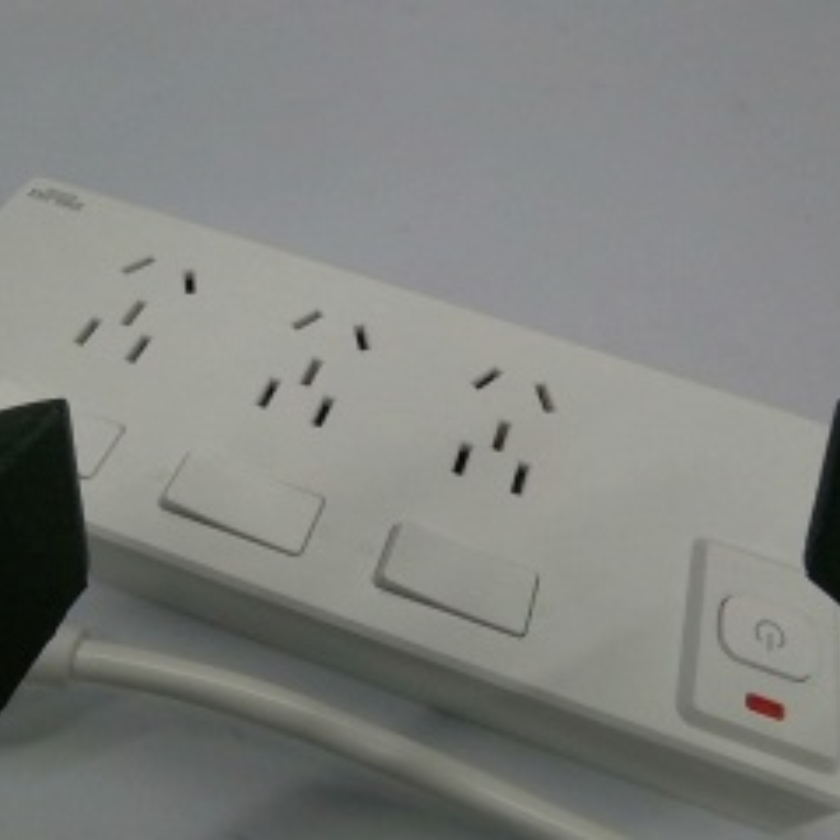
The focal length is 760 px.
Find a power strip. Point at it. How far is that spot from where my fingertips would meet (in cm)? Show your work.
Where the fingertips would meet: at (460, 470), depth: about 11.4 cm
Power strip: at (355, 509), depth: about 15.1 cm
Ahead = object depth - fingertip depth = 15.1 - 11.4 = 3.7 cm
Right of the fingertips: about -1.8 cm
Down from the fingertips: about 1.0 cm
Straight-line distance = sqrt(ahead^2 + right^2 + down^2) = sqrt(3.7^2 + (-1.8)^2 + 1.0^2) = 4.2 cm
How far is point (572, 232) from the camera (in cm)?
24.5
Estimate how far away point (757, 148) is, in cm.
28.6
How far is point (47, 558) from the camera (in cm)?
8.3
